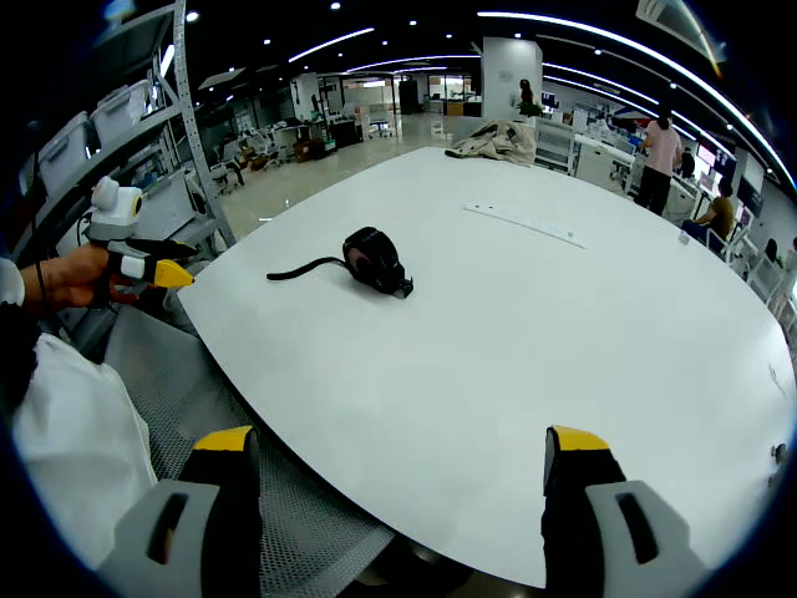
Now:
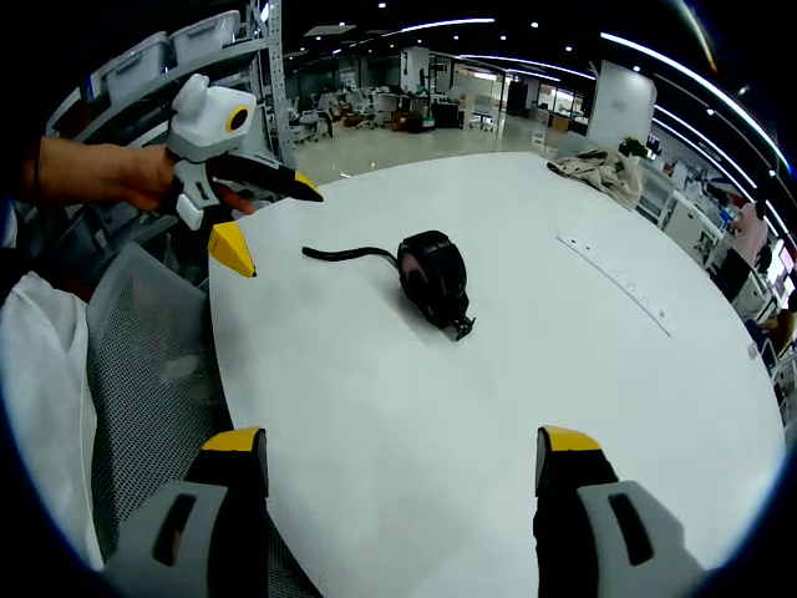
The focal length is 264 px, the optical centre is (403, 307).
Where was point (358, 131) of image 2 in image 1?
[266, 172]
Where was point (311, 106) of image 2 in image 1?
[217, 159]
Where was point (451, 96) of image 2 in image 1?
[346, 113]
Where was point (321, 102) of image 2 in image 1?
[226, 153]
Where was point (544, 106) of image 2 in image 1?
[437, 96]
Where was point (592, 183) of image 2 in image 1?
[488, 155]
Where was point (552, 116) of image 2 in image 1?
[446, 104]
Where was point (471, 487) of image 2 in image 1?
[456, 388]
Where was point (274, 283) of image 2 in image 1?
[253, 308]
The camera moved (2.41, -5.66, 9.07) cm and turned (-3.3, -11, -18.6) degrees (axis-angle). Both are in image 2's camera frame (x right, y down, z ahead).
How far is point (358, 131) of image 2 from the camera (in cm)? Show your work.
Match in image 1: (266, 172)
Lens distortion: too large to triangulate
Estimated depth ≈ 388.4 cm
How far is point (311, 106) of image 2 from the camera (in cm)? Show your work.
Match in image 1: (217, 159)
Lens distortion: too large to triangulate
Estimated depth ≈ 375.9 cm
